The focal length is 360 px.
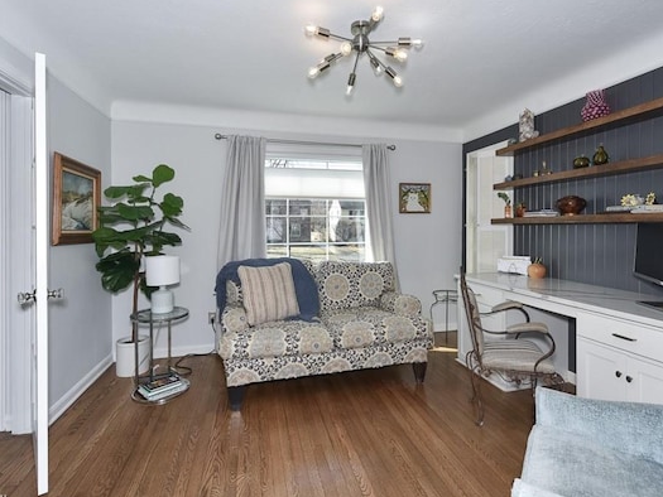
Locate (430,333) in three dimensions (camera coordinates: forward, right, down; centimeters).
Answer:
(289, 80, 69)

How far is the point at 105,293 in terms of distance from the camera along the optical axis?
3.36 m

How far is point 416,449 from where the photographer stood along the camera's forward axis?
203 cm

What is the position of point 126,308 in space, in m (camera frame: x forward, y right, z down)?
(3.56, -1.99, 0.58)

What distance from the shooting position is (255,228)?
371cm

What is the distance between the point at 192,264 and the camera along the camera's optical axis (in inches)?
145

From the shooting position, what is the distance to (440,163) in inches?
169

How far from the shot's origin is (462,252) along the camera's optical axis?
431 centimetres

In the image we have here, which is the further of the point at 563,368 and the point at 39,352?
the point at 563,368

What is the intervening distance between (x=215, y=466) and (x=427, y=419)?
1326 millimetres

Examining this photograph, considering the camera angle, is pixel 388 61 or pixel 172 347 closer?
pixel 388 61

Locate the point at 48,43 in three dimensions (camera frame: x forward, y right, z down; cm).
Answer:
(239, -185, -135)

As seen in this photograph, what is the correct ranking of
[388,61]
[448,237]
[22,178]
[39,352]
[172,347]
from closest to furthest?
[39,352], [22,178], [388,61], [172,347], [448,237]

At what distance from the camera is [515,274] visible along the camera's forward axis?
10.8ft

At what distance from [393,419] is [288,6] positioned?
2.58 m

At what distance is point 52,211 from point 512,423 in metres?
3.36

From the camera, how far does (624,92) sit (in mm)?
2484

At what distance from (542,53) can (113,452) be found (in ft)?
12.3

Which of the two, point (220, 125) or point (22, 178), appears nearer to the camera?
point (22, 178)

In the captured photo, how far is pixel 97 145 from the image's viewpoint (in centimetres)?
318

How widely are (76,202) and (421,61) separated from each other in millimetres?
2801

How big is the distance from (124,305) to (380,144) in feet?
10.4

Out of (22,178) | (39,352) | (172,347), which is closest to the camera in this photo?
(39,352)
